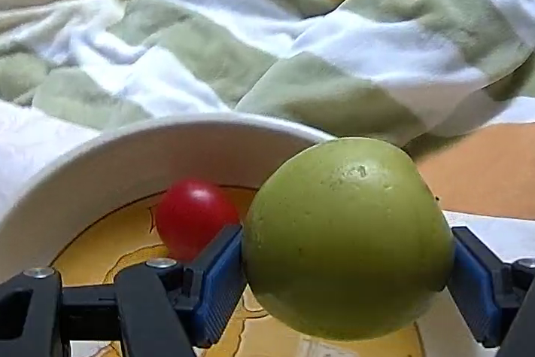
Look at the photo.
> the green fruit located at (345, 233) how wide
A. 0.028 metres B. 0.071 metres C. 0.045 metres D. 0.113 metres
C
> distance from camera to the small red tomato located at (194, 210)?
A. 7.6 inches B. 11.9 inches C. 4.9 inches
A
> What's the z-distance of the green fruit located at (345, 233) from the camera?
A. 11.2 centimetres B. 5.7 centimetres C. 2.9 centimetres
A
